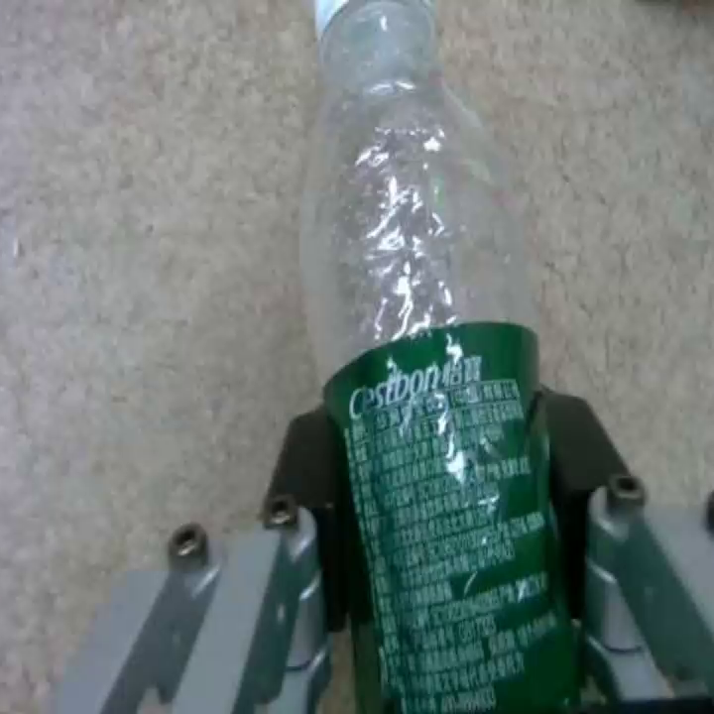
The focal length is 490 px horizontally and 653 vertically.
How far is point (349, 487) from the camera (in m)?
0.100
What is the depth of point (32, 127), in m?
0.153
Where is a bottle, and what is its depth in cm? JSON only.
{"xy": [420, 318], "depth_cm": 9.7}
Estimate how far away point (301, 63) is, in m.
0.168
